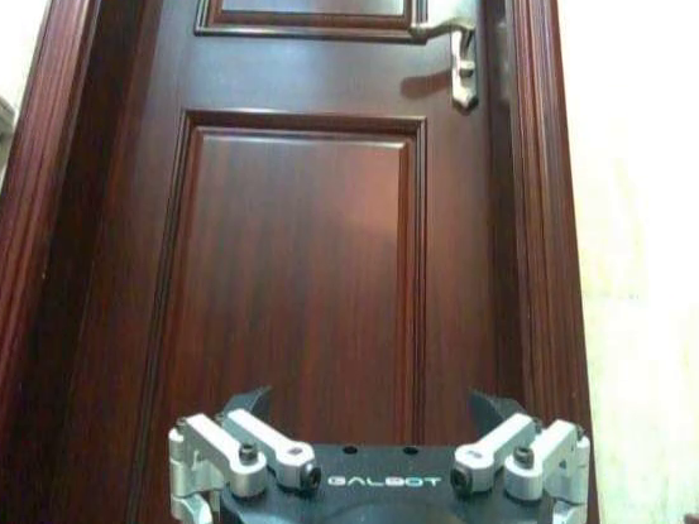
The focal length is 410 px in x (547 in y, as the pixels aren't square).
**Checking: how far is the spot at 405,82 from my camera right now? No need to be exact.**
30 in

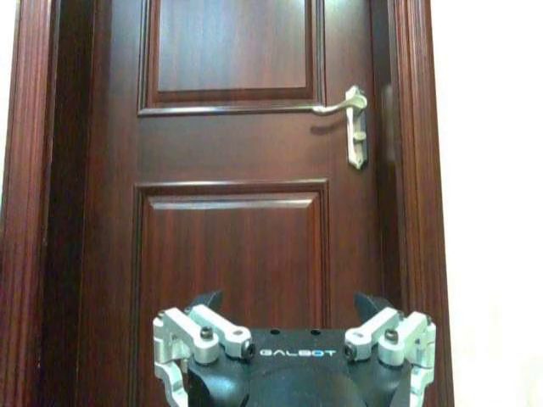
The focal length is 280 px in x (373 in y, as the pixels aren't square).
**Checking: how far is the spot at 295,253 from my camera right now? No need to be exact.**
25 in

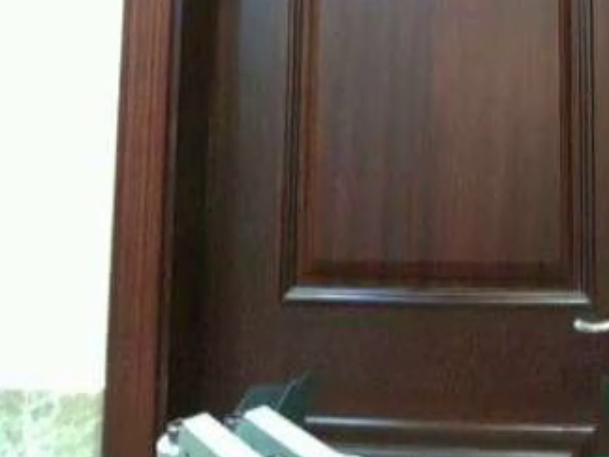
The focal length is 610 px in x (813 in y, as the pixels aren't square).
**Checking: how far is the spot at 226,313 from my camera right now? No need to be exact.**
37 in

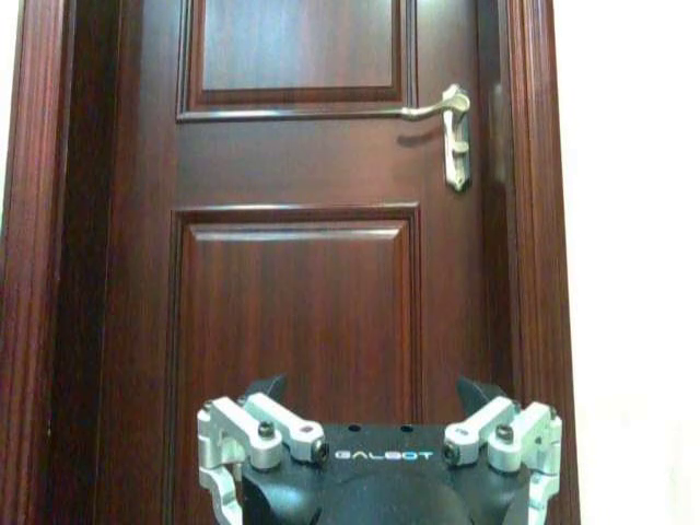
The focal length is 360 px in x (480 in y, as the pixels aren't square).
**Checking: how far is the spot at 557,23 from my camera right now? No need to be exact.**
22 in

